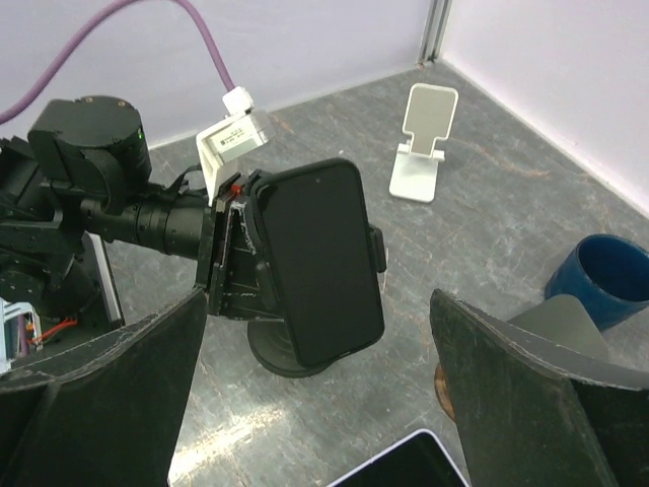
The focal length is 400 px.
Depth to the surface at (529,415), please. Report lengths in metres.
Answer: About 0.079 metres.
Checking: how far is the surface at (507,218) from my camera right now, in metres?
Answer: About 0.563 metres.
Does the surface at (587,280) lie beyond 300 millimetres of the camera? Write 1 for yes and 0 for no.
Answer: 1
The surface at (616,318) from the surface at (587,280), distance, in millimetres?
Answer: About 59 millimetres.
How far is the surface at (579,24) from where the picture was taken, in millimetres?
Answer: About 587 millimetres.
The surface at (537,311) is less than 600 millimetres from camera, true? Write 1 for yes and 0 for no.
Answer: 1
